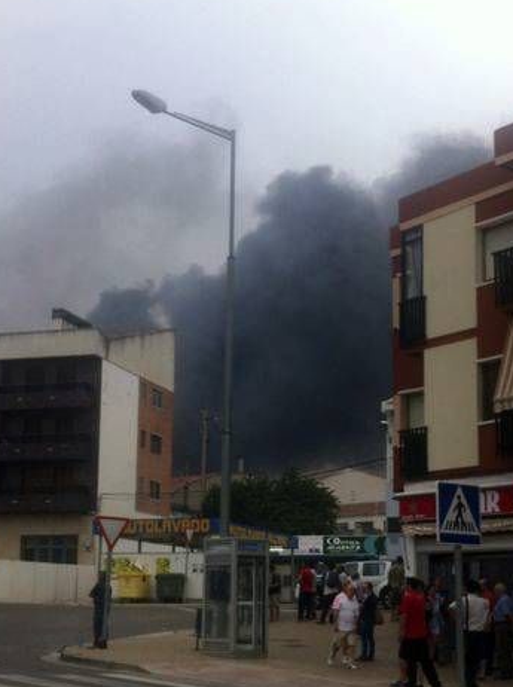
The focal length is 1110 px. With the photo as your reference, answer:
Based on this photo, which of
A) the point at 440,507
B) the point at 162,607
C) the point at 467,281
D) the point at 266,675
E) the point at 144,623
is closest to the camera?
the point at 440,507

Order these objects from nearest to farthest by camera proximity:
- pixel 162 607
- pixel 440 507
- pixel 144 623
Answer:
pixel 440 507 → pixel 144 623 → pixel 162 607

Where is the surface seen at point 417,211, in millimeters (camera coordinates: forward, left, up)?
(25764, -3691, 3008)

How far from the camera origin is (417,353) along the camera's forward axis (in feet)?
83.5

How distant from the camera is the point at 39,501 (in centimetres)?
6662

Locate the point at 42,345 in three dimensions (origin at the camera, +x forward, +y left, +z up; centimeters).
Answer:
(6925, 1322, -17)

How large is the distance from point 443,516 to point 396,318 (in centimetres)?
1147

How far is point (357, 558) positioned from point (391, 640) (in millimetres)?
32126

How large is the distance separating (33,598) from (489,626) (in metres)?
36.8

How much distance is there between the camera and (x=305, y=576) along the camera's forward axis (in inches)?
1330

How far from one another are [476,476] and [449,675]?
4.61 metres

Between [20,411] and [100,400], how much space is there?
16.6ft

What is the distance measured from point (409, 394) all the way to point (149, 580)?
2973 centimetres

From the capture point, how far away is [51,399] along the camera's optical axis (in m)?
67.5

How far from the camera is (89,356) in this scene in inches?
2702

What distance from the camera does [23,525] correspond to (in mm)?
67529

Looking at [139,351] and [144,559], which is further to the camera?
[139,351]

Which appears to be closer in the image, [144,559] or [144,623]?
[144,623]

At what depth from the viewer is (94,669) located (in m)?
20.7

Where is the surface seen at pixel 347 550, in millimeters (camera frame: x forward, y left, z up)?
(58704, -4845, -11081)

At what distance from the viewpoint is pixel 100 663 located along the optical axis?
21284 mm

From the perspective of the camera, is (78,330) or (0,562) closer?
(0,562)

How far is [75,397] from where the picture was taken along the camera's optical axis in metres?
67.2
